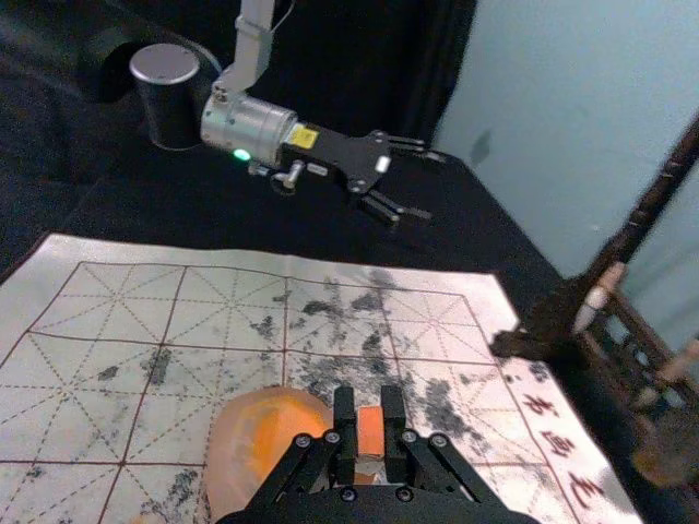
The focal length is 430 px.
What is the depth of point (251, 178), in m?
0.61
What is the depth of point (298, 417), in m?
0.30
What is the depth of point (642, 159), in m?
0.46
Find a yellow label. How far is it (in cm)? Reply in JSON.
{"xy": [304, 137], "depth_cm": 39.8}
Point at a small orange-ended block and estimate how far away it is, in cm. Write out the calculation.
Pixel: (369, 415)
Edges: (370, 406), (370, 455)
Size in the image = 455 - 406 = 49 px
Physical size ≈ 1.6 cm
Depth = focal length · physical size / size in the image = 430 · 1.6 / 49 = 14.0 cm
